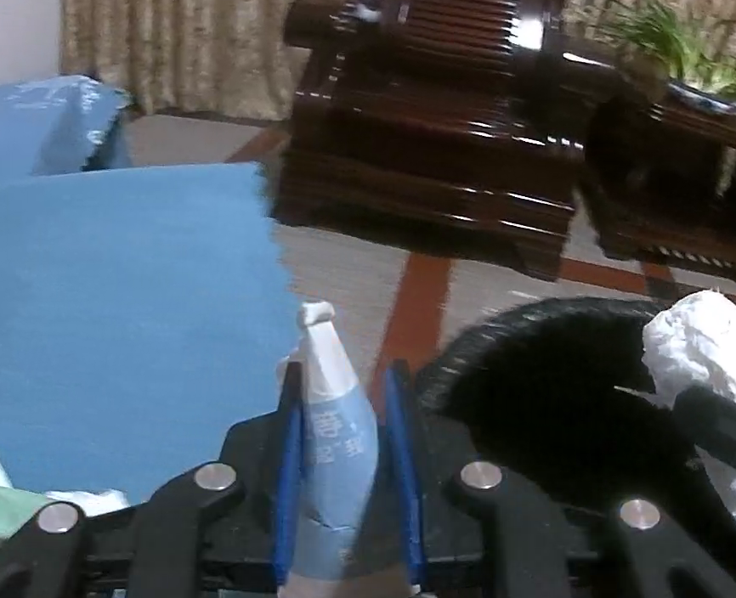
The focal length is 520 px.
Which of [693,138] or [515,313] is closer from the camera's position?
[515,313]

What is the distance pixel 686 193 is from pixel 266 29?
1790 millimetres

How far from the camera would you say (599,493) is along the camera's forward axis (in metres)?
0.423

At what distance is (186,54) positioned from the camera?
6.561ft

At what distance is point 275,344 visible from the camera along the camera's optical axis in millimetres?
362

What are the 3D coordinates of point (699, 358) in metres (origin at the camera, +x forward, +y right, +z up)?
(0.147, 0.109, -0.022)

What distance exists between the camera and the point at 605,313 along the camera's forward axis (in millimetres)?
358

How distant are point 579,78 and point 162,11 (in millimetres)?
1781

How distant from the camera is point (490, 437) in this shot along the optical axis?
370 millimetres

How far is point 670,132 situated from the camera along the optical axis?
1248 mm

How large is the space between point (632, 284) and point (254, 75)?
1.688 meters

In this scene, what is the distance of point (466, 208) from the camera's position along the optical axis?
4.250 ft

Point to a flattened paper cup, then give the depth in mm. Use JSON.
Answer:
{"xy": [342, 468], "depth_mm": 97}

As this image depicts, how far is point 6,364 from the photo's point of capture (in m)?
0.299

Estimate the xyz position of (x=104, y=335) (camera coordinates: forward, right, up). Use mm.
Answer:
(338, -187, -30)

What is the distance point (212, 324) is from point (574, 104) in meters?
1.120

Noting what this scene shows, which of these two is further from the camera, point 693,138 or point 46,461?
point 693,138

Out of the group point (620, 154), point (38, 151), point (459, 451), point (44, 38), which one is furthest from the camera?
point (44, 38)
